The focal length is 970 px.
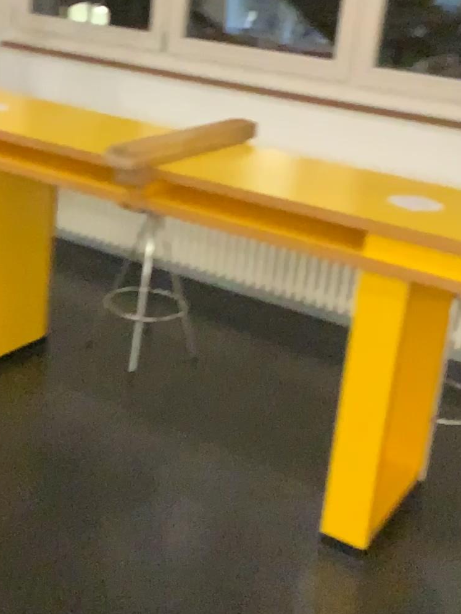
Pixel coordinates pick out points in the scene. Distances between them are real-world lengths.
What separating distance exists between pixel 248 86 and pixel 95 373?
1.44 m

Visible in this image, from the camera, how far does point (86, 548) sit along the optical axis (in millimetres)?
2449

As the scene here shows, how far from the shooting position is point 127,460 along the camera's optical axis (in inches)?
113

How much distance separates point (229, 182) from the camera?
2.57 m

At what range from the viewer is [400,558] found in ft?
8.54

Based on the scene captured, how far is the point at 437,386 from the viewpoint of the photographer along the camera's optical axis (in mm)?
3355

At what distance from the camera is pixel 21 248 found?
3.26m

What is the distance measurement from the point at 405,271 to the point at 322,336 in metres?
1.62

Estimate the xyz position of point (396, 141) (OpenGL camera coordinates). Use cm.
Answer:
(64, 64, -377)

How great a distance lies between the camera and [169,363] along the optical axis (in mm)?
3510

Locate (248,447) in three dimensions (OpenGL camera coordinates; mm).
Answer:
(51, -423, -3020)

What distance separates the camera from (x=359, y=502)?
2.55 meters

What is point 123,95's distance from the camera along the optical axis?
4.34m

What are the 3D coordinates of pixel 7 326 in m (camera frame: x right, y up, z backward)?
(-0.77, -0.07, -3.30)
